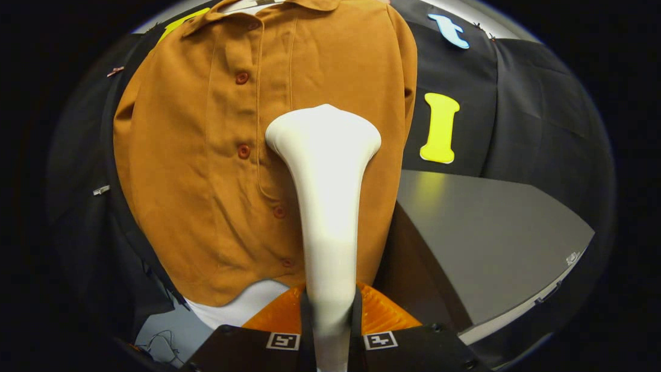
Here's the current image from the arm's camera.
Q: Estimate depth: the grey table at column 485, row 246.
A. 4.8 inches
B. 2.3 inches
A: A
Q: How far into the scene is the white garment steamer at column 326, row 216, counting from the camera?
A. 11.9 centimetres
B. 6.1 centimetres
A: A
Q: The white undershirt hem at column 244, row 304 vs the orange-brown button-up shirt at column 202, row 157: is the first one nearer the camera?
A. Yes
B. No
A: B
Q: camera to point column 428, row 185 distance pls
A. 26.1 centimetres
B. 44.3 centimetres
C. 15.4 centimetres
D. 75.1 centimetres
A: A
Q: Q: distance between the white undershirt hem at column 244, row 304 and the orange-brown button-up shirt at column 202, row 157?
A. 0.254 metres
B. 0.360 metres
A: A
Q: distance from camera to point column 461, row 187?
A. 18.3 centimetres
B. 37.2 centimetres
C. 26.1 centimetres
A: C
